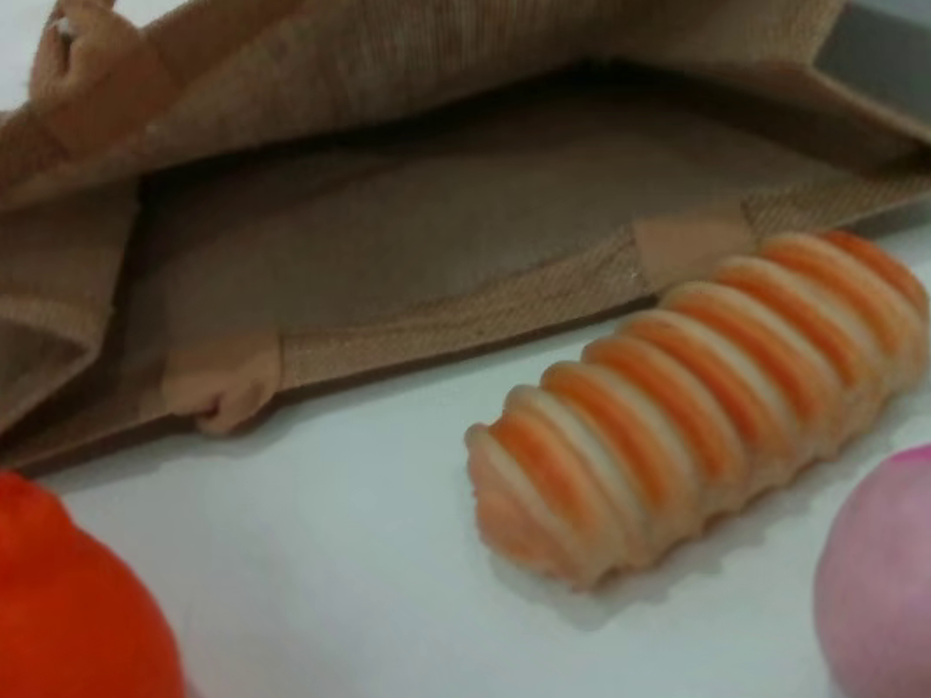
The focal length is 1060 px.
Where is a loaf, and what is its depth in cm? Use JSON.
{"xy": [718, 390], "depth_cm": 26.5}
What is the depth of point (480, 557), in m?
0.28
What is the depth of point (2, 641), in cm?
19.6
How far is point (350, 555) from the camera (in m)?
0.29
